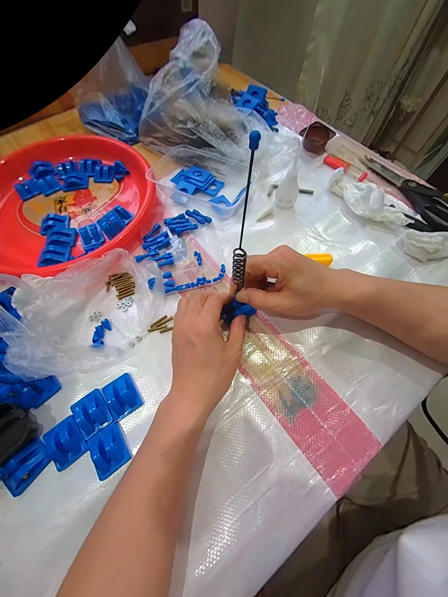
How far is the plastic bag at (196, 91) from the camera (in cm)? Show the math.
Endpoints: (204, 20), (204, 150)
Physical size ~ 21.9 cm
Apparent size = 150 - 20 = 130 px
Focal length ~ 220 px
Distance from the camera = focal length * physical size / apparent size = 220 * 21.9 / 130 = 37.1 cm
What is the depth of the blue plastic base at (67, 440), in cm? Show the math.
Endpoints: (55, 426), (75, 461)
Physical size ~ 4.5 cm
Apparent size = sqrt((75 - 55)**2 + (461 - 426)**2) = 40 px
Distance from the camera = focal length * physical size / apparent size = 220 * 4.5 / 40 = 24.8 cm
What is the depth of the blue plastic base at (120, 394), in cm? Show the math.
Endpoints: (113, 380), (131, 413)
Physical size ~ 4.4 cm
Apparent size = sqrt((131 - 113)**2 + (413 - 380)**2) = 38 px
Distance from the camera = focal length * physical size / apparent size = 220 * 4.4 / 38 = 25.5 cm
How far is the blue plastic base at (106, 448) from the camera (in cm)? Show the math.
Endpoints: (101, 430), (117, 471)
Physical size ~ 4.7 cm
Apparent size = sqrt((117 - 101)**2 + (471 - 430)**2) = 44 px
Distance from the camera = focal length * physical size / apparent size = 220 * 4.7 / 44 = 23.5 cm
